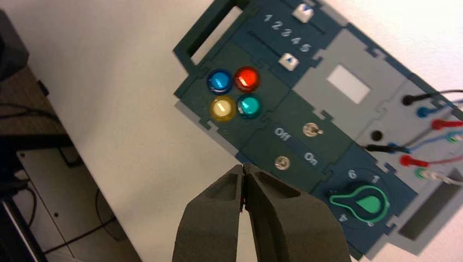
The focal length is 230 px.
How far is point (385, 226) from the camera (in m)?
0.279
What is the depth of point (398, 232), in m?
0.278
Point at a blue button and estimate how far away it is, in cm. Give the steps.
Location: (219, 81)
Edges: (207, 81), (231, 81)
Span in the image = 231 − 207 = 24 px
Actual span ≈ 2.9 cm
Depth = focal length × actual span ÷ span in the image = 230 × 2.9 ÷ 24 = 27.8 cm
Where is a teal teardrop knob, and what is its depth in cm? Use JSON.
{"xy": [363, 202], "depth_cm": 26.0}
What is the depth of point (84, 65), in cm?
39.1
